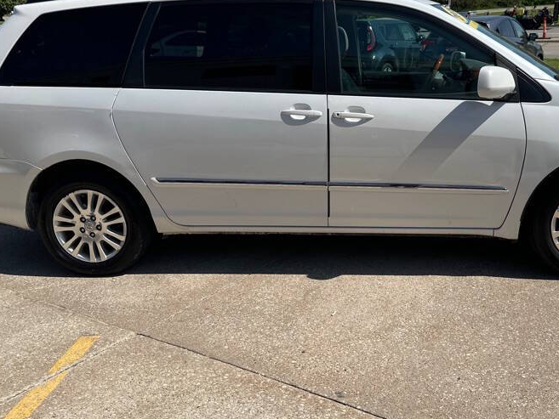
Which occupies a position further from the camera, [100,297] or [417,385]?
[100,297]

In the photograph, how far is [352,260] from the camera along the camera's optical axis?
15.1ft

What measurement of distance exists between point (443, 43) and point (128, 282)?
8.59 ft

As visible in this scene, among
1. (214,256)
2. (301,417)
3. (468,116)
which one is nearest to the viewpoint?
(301,417)

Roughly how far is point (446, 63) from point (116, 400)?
2.67m

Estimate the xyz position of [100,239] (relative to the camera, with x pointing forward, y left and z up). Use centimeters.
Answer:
(448, 120, -20)

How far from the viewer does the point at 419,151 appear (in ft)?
12.8

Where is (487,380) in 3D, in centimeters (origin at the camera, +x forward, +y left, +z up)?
(304, -100, -82)

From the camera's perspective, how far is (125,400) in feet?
10.2

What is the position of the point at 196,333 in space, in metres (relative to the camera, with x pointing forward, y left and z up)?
(3.68, 0.46, -0.69)

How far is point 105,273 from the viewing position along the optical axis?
455 cm

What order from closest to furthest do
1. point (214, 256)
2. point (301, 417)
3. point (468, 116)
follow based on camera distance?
point (301, 417) → point (468, 116) → point (214, 256)

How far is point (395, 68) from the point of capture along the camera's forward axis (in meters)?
3.95

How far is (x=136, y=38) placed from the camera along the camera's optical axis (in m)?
4.23

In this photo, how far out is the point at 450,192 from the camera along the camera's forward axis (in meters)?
3.96

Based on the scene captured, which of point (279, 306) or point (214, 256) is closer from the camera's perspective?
point (279, 306)

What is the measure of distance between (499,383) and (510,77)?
1.80m

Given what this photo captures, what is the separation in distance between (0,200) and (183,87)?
1517mm

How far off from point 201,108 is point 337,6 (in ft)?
3.56

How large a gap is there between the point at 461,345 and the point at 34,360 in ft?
7.36

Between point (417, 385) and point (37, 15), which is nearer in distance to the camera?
point (417, 385)

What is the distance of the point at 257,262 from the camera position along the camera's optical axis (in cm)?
467

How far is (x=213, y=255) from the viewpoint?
486 cm
